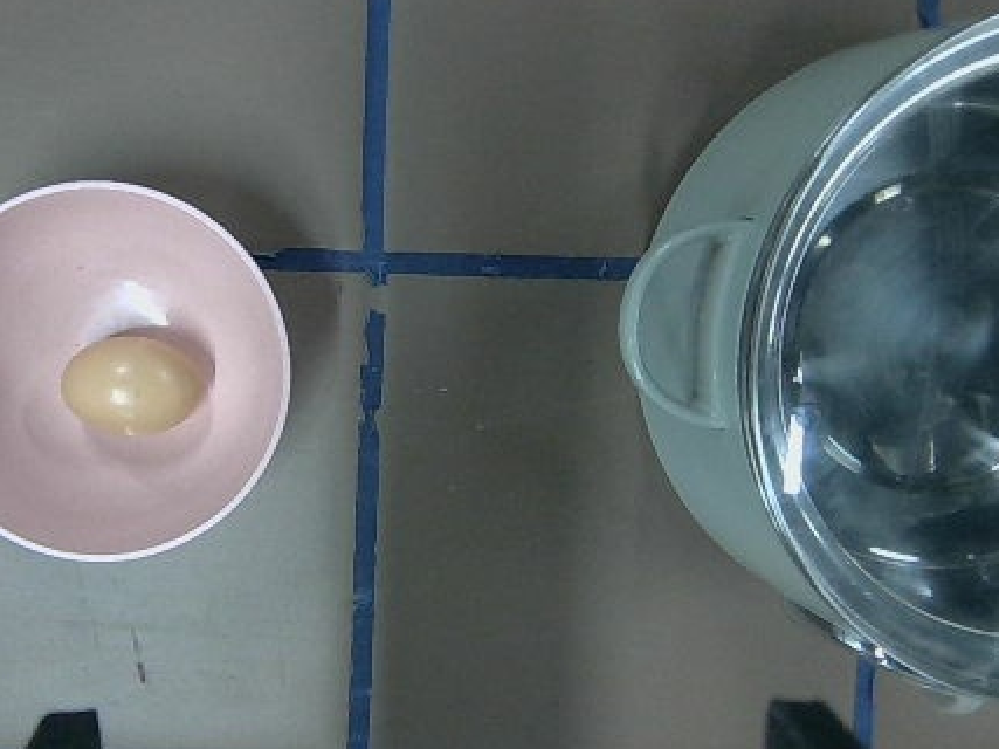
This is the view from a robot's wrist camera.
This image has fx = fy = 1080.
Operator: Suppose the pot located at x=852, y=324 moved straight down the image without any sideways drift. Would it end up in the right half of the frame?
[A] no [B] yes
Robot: [B]
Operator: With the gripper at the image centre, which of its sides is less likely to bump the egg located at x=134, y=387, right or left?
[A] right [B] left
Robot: [A]
